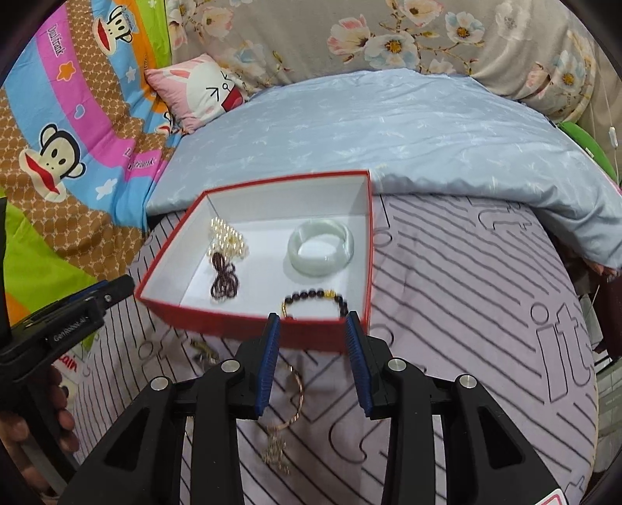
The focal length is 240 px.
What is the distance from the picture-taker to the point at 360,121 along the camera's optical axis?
1.446ft

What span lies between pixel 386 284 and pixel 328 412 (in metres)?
0.13

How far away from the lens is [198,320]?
0.632ft

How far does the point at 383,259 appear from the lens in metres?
0.25

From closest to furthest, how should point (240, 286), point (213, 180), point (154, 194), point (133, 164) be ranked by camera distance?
1. point (240, 286)
2. point (213, 180)
3. point (154, 194)
4. point (133, 164)

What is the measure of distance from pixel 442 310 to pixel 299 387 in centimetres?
14.4

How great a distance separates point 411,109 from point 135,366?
73.1cm

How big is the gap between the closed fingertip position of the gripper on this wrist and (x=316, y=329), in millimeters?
28

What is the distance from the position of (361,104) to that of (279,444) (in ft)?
2.33

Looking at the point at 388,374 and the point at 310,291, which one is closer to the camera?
the point at 388,374

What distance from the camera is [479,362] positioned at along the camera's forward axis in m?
0.16

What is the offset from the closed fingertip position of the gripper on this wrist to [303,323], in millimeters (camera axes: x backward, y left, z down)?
(-22, 7, 3)

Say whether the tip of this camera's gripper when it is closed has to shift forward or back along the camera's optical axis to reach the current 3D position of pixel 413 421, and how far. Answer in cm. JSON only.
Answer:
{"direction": "back", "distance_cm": 7.9}

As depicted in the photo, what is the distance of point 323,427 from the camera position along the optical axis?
0.16 meters

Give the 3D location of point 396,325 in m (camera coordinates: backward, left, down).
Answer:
(-0.200, -0.074, 0.056)

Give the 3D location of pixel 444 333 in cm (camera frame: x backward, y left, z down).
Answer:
(-18.2, -11.6, 6.3)

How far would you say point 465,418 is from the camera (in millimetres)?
48

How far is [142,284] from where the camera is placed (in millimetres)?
211

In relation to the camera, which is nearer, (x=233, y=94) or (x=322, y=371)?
(x=322, y=371)

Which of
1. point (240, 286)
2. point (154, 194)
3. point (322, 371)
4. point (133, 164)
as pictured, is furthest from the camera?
point (133, 164)

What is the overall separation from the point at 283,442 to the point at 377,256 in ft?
0.67

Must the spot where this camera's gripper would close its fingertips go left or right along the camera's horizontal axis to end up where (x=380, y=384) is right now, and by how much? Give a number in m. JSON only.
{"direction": "right", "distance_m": 0.022}

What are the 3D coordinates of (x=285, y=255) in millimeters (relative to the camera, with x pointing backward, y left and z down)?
(-283, 32, -7)

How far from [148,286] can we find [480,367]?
1.096ft

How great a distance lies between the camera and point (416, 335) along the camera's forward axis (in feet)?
0.62

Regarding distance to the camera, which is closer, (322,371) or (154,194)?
(322,371)

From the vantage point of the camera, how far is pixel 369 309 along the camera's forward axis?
0.15 metres
